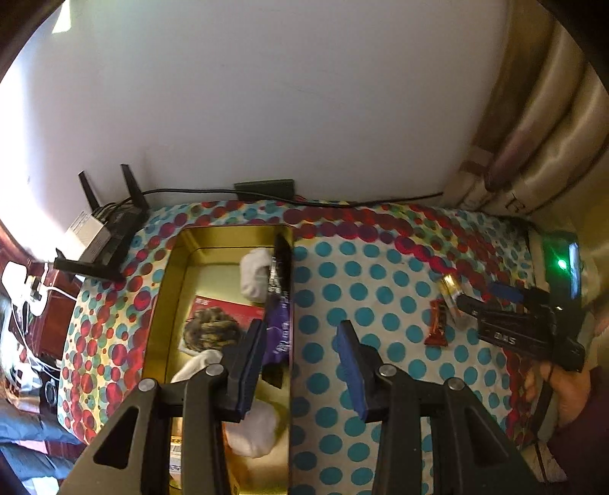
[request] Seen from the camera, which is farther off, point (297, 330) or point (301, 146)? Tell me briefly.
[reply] Point (301, 146) is the more distant one.
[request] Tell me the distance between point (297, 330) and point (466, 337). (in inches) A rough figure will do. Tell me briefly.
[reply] Estimated: 9 inches.
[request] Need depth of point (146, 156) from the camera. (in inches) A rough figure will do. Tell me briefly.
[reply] Around 12 inches.
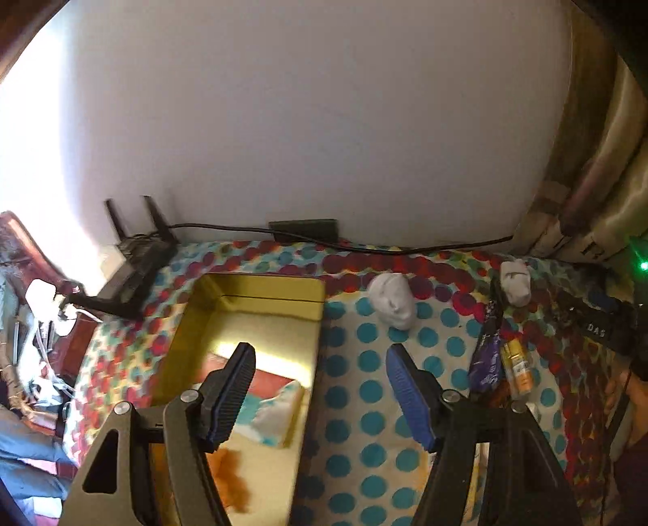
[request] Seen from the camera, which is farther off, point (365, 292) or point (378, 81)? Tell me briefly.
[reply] Point (365, 292) is the more distant one.
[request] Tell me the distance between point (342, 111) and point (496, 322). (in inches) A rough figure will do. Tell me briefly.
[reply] Estimated: 11 inches.
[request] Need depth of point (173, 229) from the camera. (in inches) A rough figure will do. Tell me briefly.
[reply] Around 15 inches.
